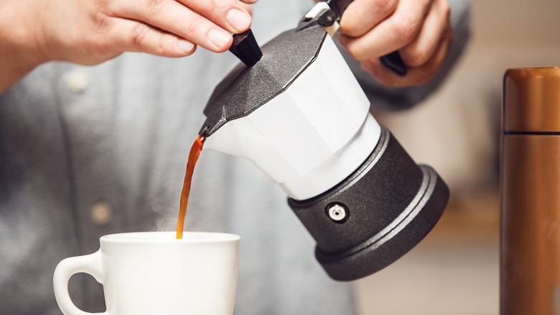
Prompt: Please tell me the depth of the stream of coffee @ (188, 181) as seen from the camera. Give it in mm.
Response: 567

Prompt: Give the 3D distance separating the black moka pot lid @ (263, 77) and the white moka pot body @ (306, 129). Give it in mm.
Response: 41

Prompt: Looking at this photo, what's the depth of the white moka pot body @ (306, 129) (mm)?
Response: 548

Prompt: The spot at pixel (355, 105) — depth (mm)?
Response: 572

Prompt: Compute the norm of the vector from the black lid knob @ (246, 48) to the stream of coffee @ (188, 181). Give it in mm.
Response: 89

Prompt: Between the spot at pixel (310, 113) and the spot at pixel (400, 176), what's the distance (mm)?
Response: 85

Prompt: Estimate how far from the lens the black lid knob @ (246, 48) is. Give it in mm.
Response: 555

